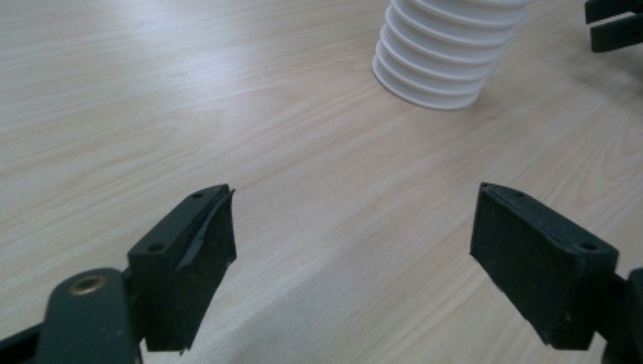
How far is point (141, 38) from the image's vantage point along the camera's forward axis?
25.0cm

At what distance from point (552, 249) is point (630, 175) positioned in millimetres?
230

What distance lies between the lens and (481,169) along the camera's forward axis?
20.9 centimetres

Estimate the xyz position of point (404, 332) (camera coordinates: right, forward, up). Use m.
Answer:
(0.035, 0.140, -0.064)

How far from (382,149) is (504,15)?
0.350ft

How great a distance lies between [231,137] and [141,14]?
0.165m

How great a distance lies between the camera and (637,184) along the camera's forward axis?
221mm

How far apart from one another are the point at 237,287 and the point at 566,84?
0.326 metres

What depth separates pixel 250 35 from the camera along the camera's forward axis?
273 mm

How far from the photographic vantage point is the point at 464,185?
0.652ft

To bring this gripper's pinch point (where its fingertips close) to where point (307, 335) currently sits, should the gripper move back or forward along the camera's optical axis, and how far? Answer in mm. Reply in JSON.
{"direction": "forward", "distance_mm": 21}

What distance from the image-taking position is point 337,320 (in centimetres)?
13.9

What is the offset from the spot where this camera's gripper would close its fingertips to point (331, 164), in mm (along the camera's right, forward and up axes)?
(-4, 81, 18)

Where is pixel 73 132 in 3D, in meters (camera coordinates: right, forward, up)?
(-0.140, 0.184, 0.028)

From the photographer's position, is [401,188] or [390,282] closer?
[390,282]

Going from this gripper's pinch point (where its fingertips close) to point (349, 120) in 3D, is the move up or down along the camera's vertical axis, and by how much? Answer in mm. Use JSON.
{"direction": "up", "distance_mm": 49}

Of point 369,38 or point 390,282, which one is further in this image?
point 369,38

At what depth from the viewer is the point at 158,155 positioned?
182 millimetres

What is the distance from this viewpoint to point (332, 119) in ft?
0.722

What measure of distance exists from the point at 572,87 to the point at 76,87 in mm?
390

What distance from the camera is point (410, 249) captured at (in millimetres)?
166

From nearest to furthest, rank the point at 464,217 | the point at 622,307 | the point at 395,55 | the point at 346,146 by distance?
the point at 622,307, the point at 464,217, the point at 346,146, the point at 395,55

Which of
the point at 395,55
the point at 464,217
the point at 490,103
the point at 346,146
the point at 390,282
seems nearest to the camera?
the point at 390,282

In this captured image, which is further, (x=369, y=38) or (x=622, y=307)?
(x=369, y=38)

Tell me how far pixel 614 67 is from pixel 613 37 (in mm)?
52

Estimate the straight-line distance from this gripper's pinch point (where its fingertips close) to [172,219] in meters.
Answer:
0.058

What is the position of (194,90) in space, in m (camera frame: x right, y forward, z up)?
(-0.085, 0.221, 0.062)
